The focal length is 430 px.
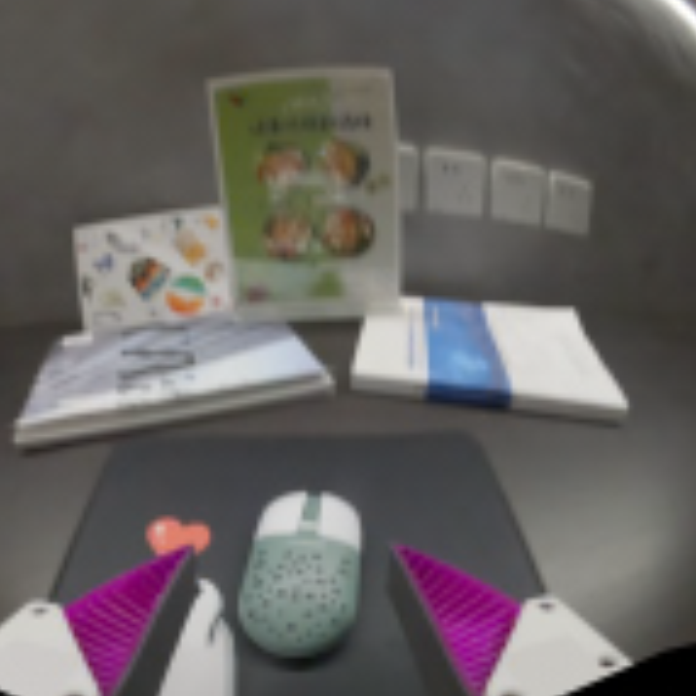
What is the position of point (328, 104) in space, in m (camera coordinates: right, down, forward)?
(-0.013, -0.281, 0.432)

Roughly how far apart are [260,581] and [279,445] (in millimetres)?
155

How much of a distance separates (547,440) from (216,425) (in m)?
0.294

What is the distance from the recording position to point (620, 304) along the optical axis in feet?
2.193

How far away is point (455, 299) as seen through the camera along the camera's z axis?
2.076ft

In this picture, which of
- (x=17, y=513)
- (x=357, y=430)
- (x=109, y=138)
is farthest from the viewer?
(x=109, y=138)

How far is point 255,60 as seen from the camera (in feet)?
1.507

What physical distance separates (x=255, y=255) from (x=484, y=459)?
1.146ft

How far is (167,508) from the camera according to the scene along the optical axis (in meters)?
0.249

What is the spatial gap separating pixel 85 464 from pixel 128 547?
0.105m

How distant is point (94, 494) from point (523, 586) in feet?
0.960

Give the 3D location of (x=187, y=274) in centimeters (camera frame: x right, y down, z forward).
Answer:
(-21.0, -10.1, 53.4)

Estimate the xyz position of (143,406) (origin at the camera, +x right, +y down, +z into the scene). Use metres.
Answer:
(-0.170, 0.047, 0.326)

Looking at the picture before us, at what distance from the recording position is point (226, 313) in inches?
21.67

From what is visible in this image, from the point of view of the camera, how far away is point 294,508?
0.718 ft

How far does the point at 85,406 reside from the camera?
329mm

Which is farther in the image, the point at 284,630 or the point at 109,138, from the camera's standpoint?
the point at 109,138

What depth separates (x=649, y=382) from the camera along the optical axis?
1.554 ft

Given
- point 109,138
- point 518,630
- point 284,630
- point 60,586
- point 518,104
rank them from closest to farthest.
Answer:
point 518,630 < point 284,630 < point 60,586 < point 109,138 < point 518,104

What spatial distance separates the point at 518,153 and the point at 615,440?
1.384 feet

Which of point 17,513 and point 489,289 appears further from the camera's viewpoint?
point 489,289

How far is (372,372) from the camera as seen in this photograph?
1.299 feet

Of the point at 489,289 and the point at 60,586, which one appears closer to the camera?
the point at 60,586
